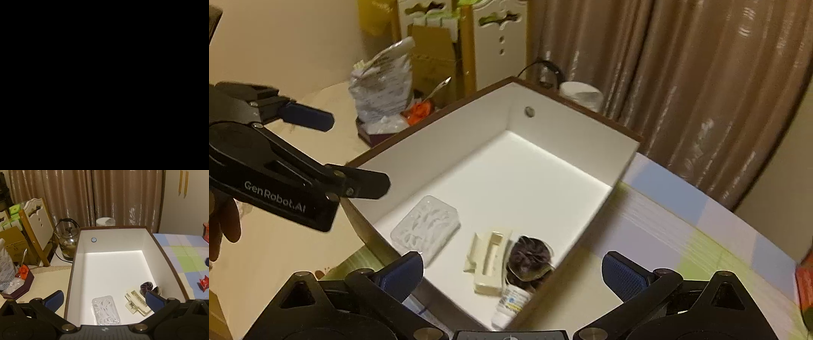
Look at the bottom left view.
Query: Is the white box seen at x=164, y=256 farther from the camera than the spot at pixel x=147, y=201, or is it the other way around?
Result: spot at pixel x=147, y=201
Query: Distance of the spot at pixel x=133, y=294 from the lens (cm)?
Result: 33.4
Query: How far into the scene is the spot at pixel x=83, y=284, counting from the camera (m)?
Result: 0.381
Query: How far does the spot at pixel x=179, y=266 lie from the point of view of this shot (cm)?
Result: 42.8
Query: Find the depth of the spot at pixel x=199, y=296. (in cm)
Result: 31.2
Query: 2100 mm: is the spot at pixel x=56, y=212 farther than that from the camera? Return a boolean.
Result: false
